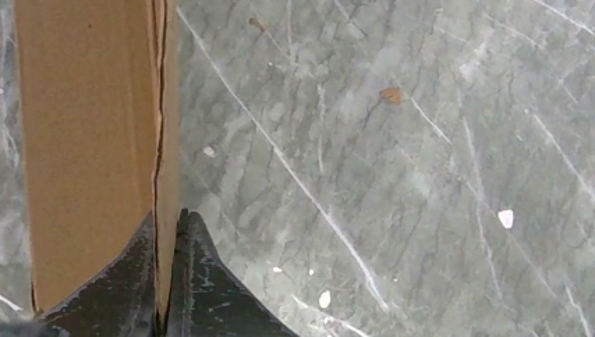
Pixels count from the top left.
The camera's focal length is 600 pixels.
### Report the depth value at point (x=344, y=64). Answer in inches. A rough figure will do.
13 inches

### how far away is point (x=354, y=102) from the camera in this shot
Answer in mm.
324 millimeters

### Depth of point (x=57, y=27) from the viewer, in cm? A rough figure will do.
21 centimeters

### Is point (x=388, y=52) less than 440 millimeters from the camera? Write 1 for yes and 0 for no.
1

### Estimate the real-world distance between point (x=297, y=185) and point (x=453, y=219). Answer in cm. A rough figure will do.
8 centimeters

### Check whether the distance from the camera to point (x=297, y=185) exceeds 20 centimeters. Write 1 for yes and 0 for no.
1

